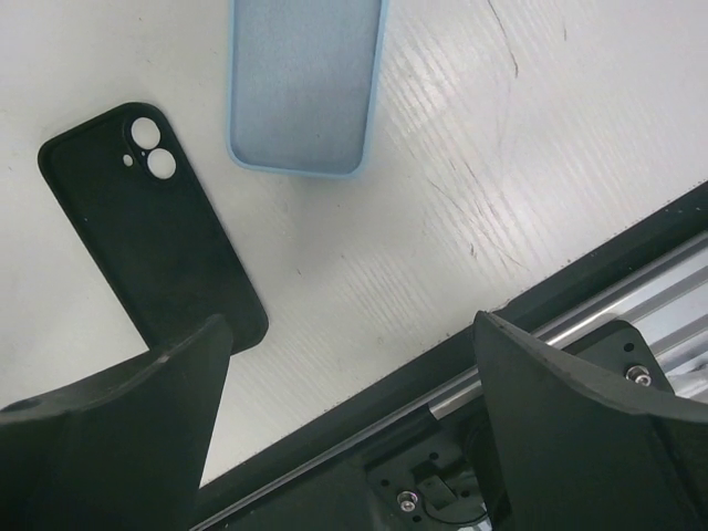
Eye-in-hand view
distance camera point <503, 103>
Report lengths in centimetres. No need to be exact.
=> roughly 22 centimetres
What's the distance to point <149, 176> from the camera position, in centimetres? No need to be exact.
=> roughly 24 centimetres
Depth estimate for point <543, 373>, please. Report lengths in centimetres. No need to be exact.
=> roughly 9 centimetres
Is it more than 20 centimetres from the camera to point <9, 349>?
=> yep
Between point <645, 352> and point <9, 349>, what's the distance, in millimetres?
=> roughly 406 millimetres
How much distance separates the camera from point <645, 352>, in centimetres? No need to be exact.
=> roughly 27 centimetres
